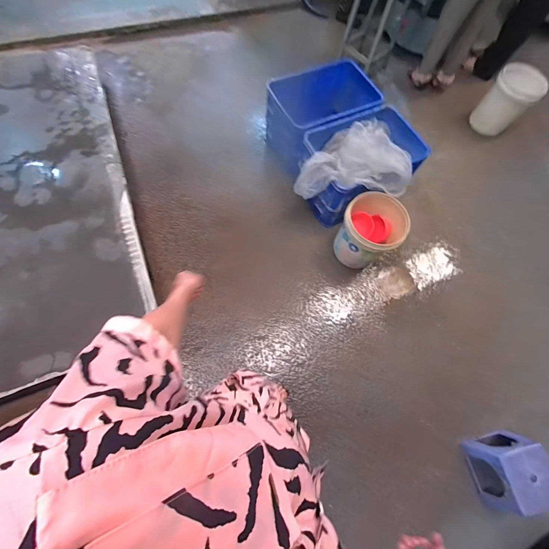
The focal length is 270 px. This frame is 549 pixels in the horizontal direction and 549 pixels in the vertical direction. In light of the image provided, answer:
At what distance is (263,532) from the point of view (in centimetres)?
17.1

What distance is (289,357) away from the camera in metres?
1.349

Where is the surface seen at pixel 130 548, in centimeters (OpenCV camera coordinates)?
(-6.4, 12.2, 11.9)

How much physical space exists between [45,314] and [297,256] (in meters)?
1.335

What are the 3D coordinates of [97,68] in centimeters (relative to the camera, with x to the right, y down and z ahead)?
(-130.9, -152.4, 198.1)

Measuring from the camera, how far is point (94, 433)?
0.439ft

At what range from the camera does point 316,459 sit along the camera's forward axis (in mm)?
1224

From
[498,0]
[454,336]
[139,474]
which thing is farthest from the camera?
[498,0]

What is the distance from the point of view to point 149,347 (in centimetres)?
26.4

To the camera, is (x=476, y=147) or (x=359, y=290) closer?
(x=359, y=290)

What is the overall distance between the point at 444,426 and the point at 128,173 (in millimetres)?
2199

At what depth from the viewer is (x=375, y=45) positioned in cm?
199.2

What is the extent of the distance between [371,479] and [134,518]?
5.091ft

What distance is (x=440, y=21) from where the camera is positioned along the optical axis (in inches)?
73.58

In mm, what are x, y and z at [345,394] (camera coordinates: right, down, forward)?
(350, 590, 1321)

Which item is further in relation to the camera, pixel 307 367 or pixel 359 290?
pixel 359 290

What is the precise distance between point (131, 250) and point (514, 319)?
2323 mm

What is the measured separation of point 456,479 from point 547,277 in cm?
134.4

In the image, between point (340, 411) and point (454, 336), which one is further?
point (454, 336)

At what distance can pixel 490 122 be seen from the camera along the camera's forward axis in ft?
6.202

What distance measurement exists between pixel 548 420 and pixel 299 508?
207.9 cm

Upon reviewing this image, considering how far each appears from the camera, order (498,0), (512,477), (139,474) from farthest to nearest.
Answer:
(498,0)
(512,477)
(139,474)

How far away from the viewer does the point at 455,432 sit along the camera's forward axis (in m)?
1.301
